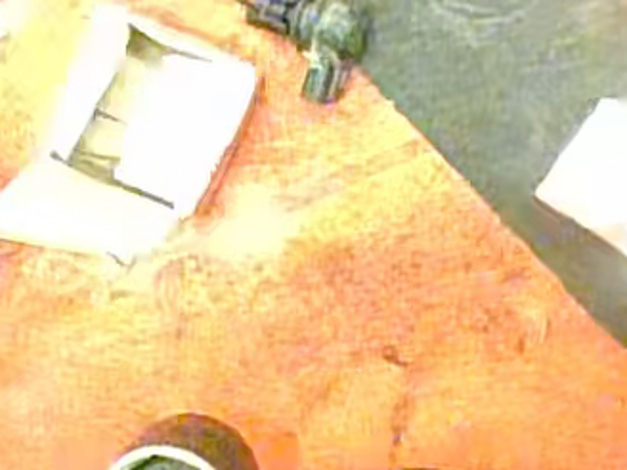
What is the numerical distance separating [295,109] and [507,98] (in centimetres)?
7.6

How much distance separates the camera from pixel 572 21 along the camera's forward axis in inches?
16.40

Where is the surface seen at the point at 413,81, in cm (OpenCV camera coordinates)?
(3.6, -5.5, 42.3)

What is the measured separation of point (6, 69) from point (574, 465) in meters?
0.254

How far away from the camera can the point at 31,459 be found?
1.503 ft

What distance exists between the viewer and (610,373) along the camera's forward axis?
0.421 metres

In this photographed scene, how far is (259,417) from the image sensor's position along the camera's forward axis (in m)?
0.442

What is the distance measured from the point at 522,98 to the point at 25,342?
0.683ft

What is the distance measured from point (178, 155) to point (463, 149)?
0.335ft

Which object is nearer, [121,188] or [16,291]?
[121,188]

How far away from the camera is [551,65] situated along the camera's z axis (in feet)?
1.372

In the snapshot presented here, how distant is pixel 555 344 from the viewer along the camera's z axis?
42.4 cm

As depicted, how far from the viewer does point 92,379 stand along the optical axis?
0.450 m

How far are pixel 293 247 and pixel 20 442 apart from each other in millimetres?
135

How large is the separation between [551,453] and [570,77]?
0.448ft

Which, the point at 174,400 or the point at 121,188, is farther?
the point at 174,400

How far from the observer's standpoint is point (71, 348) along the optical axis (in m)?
0.449

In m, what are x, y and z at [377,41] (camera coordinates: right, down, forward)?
(0.023, -0.069, 0.424)

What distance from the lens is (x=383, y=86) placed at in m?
0.424

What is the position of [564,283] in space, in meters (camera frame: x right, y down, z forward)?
(0.090, 0.018, 0.421)
